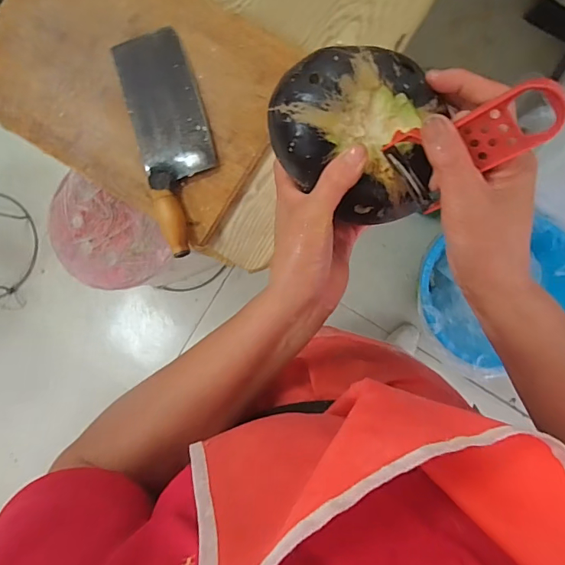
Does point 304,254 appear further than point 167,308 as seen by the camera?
No

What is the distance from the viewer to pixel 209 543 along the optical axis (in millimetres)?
189

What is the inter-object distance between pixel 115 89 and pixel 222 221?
0.837ft

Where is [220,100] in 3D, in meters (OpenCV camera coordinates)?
(-0.090, -0.267, 0.627)

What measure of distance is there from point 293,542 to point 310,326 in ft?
0.574

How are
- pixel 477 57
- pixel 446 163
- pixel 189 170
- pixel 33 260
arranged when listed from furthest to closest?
pixel 33 260 > pixel 477 57 > pixel 189 170 > pixel 446 163

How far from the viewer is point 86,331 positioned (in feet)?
4.826

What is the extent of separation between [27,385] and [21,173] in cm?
71.9

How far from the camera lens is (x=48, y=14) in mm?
652

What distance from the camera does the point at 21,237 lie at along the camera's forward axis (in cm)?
147.8

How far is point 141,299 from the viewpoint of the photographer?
4.509 feet

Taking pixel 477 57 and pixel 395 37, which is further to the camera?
pixel 477 57

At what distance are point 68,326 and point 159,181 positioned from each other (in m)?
1.053

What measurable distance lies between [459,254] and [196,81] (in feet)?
1.665

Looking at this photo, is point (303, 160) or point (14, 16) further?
point (14, 16)

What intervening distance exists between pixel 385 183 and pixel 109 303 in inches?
51.72

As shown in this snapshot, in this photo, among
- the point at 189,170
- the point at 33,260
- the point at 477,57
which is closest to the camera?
the point at 189,170

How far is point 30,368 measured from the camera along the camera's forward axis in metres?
1.511

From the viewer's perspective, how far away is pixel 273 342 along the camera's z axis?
12.45 inches

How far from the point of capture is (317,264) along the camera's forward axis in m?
0.303

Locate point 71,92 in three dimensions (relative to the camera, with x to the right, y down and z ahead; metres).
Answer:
(-0.317, -0.288, 0.649)

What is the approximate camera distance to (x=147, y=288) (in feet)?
4.442

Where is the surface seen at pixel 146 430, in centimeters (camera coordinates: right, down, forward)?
(-9.8, 10.6, 32.0)
